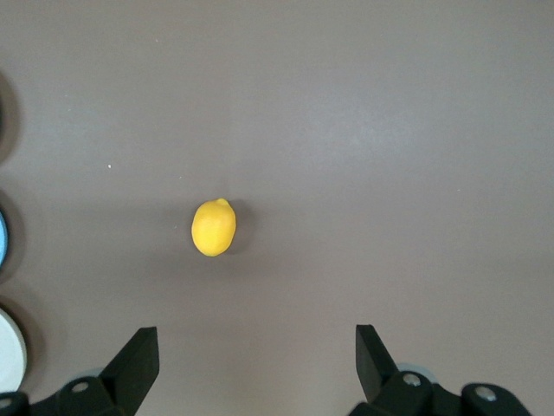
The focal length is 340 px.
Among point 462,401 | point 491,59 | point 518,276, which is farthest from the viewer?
point 518,276

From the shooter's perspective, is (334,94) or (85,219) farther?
(85,219)

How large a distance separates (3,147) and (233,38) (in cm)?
41.7

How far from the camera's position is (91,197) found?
1.812 ft

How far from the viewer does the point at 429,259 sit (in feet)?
1.78

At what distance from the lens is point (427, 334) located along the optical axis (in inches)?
22.03

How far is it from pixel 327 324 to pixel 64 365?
1.568ft

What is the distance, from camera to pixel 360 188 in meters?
0.53

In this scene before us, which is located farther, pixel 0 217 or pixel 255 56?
pixel 0 217

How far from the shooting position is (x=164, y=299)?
0.57 metres

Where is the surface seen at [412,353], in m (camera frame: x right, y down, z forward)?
(0.227, 0.244, 0.565)

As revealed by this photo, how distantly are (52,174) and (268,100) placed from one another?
1.240ft

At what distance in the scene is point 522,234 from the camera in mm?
529

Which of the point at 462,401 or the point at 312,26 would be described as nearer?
the point at 462,401

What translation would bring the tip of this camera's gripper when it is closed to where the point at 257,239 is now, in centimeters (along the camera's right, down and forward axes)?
(-2.5, -1.0, 38.6)

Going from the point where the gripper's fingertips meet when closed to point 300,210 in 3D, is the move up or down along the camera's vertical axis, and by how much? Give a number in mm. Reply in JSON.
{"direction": "up", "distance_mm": 58}

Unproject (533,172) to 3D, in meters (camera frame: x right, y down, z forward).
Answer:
(0.395, -0.057, 0.515)

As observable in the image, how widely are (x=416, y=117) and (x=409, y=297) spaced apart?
29.0 cm

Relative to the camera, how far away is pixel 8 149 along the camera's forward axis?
547 mm

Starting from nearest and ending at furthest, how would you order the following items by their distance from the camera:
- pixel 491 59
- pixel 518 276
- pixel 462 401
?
pixel 462 401, pixel 491 59, pixel 518 276

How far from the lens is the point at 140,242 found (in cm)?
56.0

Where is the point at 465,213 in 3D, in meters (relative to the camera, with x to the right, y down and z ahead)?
(0.295, 0.007, 0.529)

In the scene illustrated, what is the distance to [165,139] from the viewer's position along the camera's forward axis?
534 millimetres

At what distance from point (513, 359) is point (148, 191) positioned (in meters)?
0.67

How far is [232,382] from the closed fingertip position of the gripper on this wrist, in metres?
0.50

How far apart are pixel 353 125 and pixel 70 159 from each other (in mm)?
461

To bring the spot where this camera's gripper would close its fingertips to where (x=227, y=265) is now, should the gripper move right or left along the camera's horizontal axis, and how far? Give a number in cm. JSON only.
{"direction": "left", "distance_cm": 7.6}
